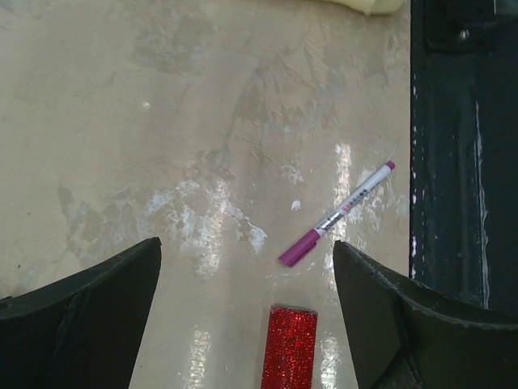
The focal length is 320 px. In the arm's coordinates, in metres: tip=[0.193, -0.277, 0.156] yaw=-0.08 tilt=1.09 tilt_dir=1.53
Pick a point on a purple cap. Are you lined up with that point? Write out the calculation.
Purple cap: pixel (306, 243)
Where the gripper would land, going straight down: (263, 262)
Offset right in the picture ≈ 0.040 m
Offset up in the picture ≈ 0.017 m
Picture right, in the arm's axes = (cos(yaw), sin(yaw)) = (cos(-0.08), sin(-0.08)) = (0.997, -0.080)
Picture up, in the arm's axes = (-sin(yaw), cos(yaw)) = (0.080, 0.997)
Move = offset right · picture right + offset up · picture up = 0.040 · (0.997, -0.080) + 0.017 · (0.080, 0.997) = (0.041, 0.014) m
Goal = tip + move = (0.193, -0.277) + (0.041, 0.014) = (0.234, -0.263) m
Length of the move = √(0.041² + 0.014²) = 0.043 m
Lined up (within 0.02 m)? 0.043 ≥ 0.02, so no
